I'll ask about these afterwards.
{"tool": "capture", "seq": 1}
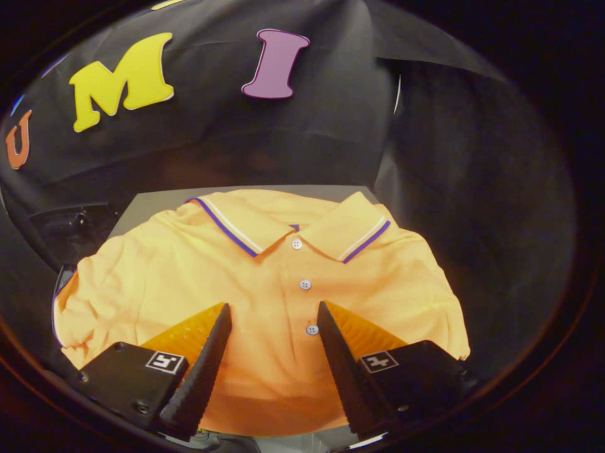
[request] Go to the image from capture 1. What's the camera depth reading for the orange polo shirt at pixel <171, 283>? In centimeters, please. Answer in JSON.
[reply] {"estimate_cm": 12.9}
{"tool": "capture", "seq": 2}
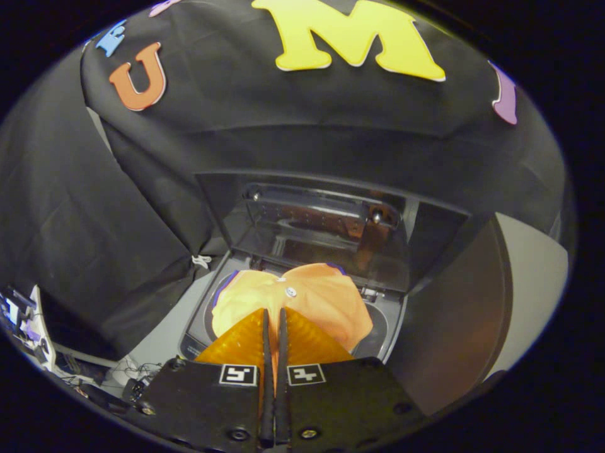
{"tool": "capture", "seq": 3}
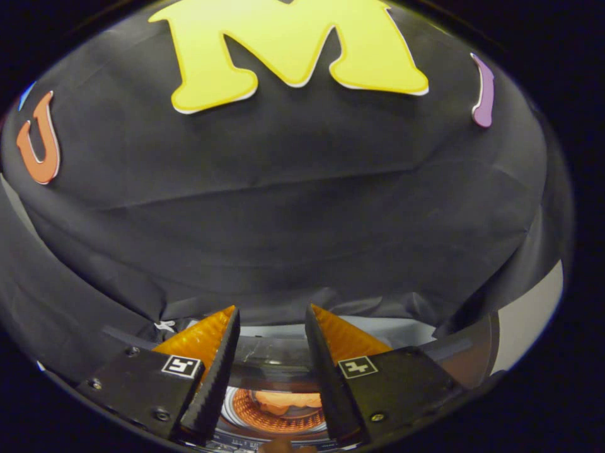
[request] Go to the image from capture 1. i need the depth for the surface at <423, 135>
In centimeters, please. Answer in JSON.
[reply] {"estimate_cm": 37.3}
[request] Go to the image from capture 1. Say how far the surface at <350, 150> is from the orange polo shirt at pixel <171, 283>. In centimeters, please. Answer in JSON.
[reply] {"estimate_cm": 56.9}
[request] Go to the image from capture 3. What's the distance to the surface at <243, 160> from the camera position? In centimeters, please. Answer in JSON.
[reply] {"estimate_cm": 30.0}
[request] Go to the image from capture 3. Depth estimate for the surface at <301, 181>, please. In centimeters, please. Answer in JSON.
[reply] {"estimate_cm": 34.8}
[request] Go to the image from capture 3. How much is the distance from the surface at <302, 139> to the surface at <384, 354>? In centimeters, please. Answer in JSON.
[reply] {"estimate_cm": 30.7}
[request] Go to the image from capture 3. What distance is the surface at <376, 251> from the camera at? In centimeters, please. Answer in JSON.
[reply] {"estimate_cm": 58.4}
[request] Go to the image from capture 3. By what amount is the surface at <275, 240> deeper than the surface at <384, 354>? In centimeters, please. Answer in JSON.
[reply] {"estimate_cm": 41.4}
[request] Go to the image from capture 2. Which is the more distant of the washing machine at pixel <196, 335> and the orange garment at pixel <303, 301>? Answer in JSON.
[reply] {"estimate": "washing machine"}
